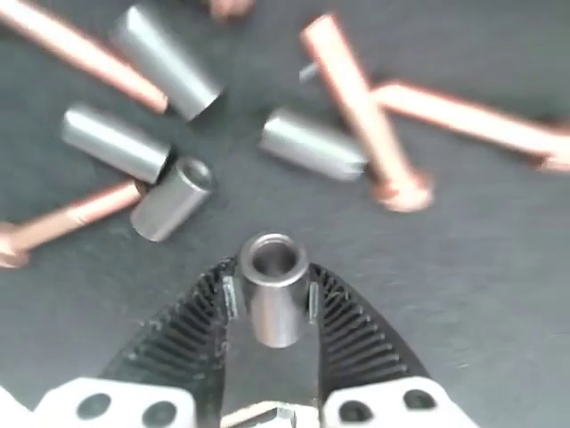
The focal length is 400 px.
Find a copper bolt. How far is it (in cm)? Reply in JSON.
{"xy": [403, 189], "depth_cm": 15.3}
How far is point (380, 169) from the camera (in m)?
0.152
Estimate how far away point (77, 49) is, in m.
0.132
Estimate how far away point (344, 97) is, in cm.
13.9
